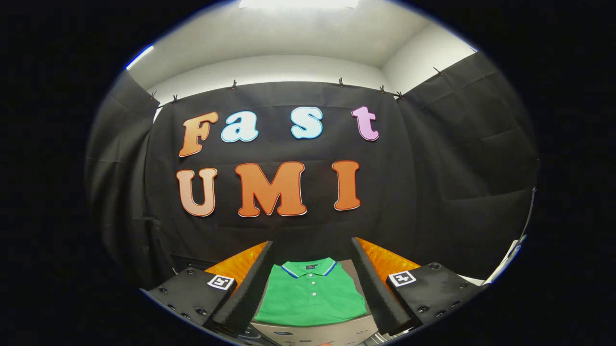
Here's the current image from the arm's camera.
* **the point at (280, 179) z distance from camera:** 92.0 cm
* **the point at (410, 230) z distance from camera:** 102.7 cm
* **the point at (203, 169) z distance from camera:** 86.0 cm
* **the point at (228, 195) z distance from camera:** 86.3 cm
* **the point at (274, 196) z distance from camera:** 90.0 cm
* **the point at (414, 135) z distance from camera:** 107.8 cm
